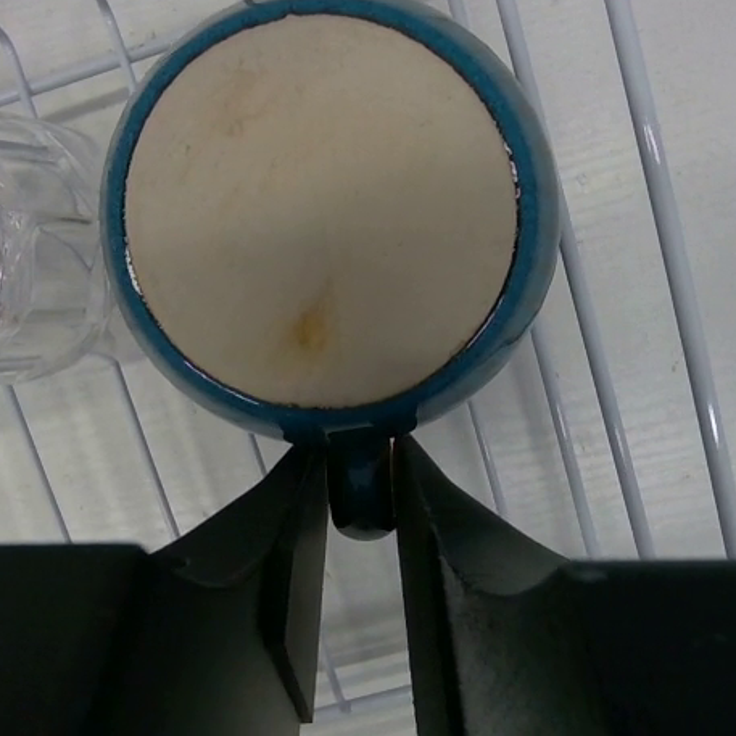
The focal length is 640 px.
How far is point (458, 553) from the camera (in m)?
0.078
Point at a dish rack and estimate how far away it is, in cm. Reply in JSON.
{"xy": [664, 421], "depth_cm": 18.7}
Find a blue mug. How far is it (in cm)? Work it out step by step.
Pixel: (169, 221)
Edge pixels: (196, 400), (461, 29)
Size in pixels = √((461 − 196)² + (400 − 29)²) = 456 px
Actual size ≈ 7.4 cm
Depth = focal length × actual size ÷ size in pixels = 640 × 7.4 ÷ 456 = 10.4 cm
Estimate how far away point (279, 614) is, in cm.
7.0
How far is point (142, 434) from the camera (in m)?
0.193
